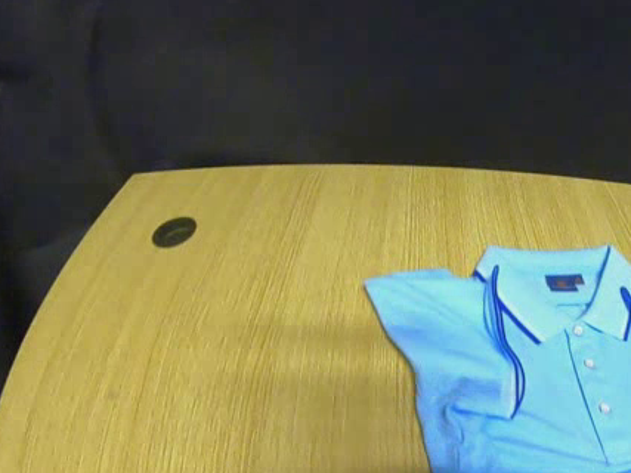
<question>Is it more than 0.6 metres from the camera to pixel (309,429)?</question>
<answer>Nope.</answer>
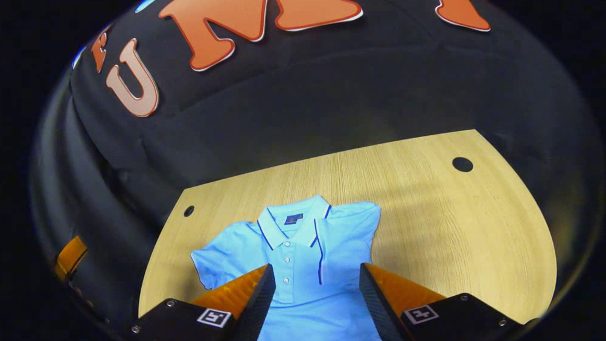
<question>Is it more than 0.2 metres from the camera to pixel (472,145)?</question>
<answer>Yep.</answer>
